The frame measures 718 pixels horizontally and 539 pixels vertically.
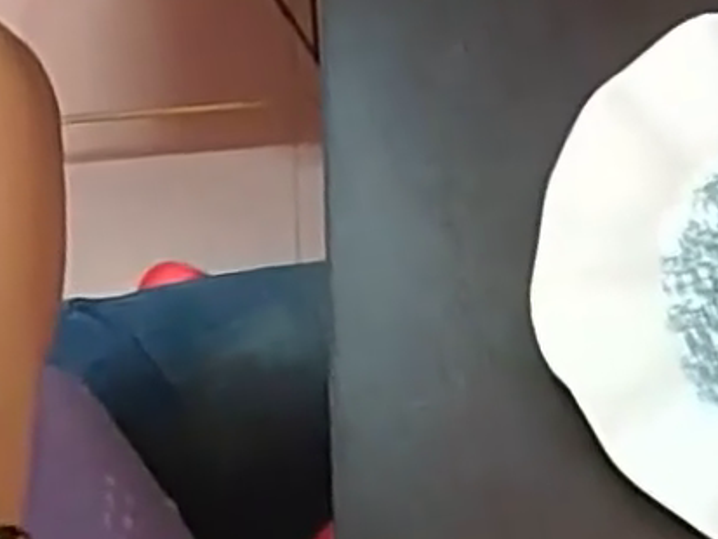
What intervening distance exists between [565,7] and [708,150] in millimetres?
80

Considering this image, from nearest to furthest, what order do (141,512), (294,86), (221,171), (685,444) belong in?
1. (685,444)
2. (141,512)
3. (294,86)
4. (221,171)

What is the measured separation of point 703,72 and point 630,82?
1.05 inches

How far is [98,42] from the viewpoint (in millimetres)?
1065

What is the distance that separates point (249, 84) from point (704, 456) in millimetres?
783

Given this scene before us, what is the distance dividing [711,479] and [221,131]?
0.861m

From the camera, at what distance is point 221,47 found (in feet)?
3.393

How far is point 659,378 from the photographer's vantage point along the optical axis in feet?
1.128

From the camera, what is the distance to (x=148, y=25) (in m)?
1.057

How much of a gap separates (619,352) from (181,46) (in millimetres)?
794

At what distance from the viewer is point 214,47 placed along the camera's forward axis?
1040 mm

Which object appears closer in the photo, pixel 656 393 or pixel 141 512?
pixel 656 393

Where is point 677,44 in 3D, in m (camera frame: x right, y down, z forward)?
(0.109, -0.077, 0.359)

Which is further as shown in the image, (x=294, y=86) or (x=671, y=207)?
(x=294, y=86)

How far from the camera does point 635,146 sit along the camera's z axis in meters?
0.359

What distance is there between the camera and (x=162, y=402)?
1.812 ft

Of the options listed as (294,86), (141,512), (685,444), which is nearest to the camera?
(685,444)

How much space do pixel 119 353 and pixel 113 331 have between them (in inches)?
0.66

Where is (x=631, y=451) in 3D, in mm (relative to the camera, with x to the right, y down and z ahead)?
(85, 56, 333)

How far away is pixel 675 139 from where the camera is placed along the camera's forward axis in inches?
14.21

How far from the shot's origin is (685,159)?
361mm

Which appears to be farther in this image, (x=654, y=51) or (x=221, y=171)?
(x=221, y=171)

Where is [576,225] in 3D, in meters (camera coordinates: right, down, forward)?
(0.071, -0.014, 0.351)
